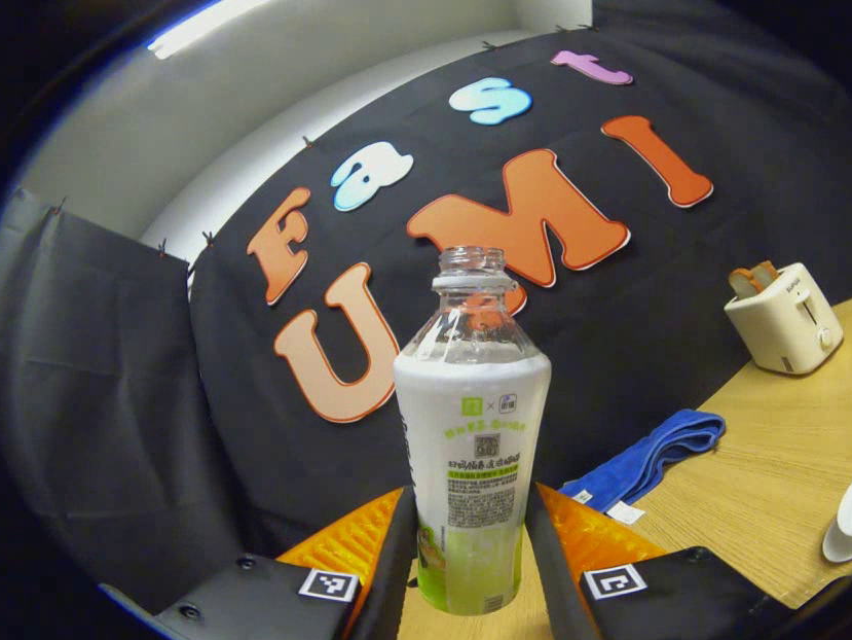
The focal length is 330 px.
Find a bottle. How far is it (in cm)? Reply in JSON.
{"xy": [473, 439], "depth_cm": 9.7}
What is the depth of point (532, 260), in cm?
57.4
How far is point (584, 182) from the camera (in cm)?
57.8
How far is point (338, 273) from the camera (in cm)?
69.5
